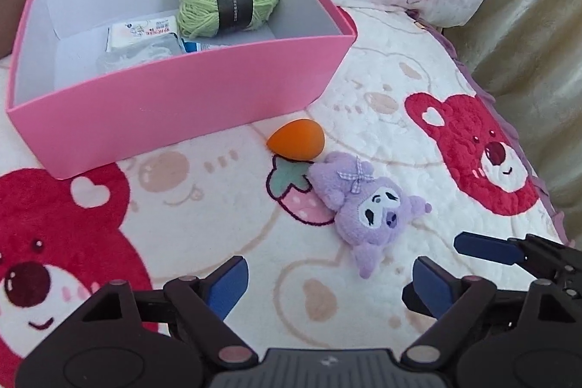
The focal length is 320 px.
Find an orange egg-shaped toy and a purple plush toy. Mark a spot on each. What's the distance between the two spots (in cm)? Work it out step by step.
Orange egg-shaped toy: at (299, 141), depth ~ 28.9 cm
Purple plush toy: at (373, 211), depth ~ 27.4 cm
Difference in the image plane ~ 9.0 cm
Depth difference = 28.9 - 27.4 = 1.5 cm
Total distance = sqrt(difference in the image plane**2 + depth difference**2) = sqrt(9.0**2 + 1.5**2) = 9.1 cm
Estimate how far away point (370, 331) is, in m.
0.256
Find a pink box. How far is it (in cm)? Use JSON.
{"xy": [79, 120], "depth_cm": 17.2}
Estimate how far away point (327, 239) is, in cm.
28.4
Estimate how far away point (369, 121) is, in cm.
36.4
